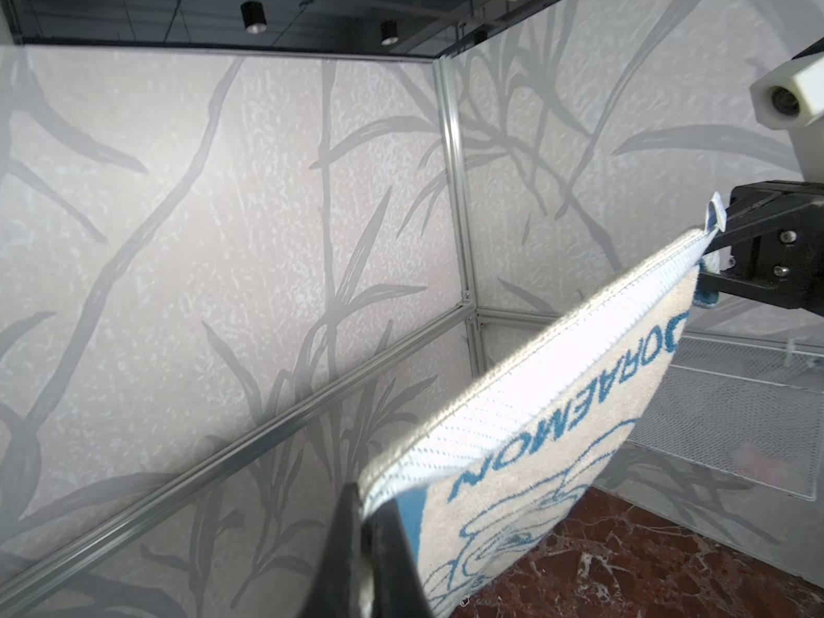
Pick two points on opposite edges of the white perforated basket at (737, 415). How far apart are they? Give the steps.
True span: about 23.2 cm
Opposite edges: (721, 470), (761, 346)
Span in the image = sqrt((761 - 721)^2 + (470 - 346)^2) = 130 px
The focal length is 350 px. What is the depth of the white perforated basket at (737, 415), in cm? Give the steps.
Distance from the camera = focal length * true span / span in the image = 350 * 23.2 / 130 = 62.5 cm
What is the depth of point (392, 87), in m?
0.74
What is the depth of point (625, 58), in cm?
58.6
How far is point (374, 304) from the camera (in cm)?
76.7
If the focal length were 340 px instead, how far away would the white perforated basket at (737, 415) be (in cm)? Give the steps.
Distance from the camera = focal length * true span / span in the image = 340 * 23.2 / 130 = 60.7 cm
